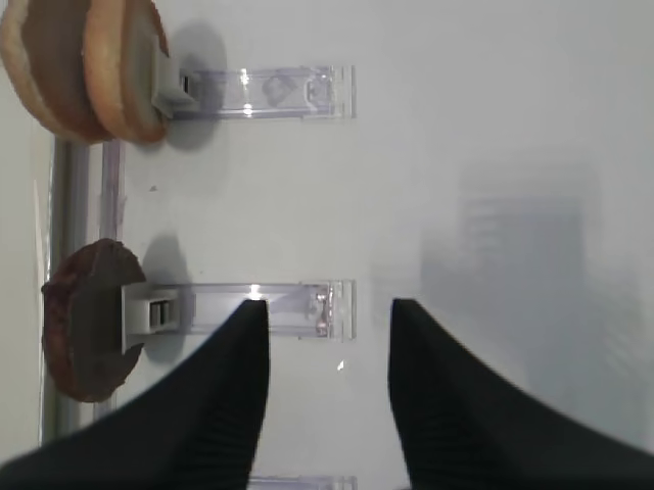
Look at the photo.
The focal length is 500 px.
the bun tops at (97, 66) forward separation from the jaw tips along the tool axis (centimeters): 16.9
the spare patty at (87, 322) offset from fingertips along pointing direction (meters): 0.128
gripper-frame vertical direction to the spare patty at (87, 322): down
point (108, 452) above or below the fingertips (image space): below
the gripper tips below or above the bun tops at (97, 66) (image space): below
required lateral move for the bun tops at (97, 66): left
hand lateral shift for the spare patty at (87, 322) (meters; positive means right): -0.128
